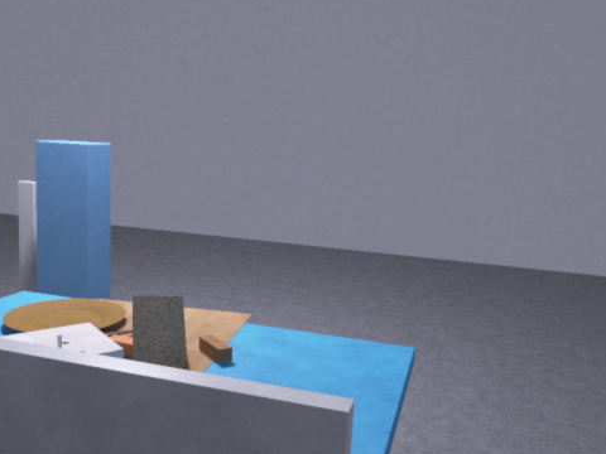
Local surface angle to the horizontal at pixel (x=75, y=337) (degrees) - 0°
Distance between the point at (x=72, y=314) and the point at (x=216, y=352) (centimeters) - 37 cm
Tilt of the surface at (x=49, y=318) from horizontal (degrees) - 1°
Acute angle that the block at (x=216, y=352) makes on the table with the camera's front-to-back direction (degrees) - 37°
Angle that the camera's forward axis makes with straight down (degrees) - 81°
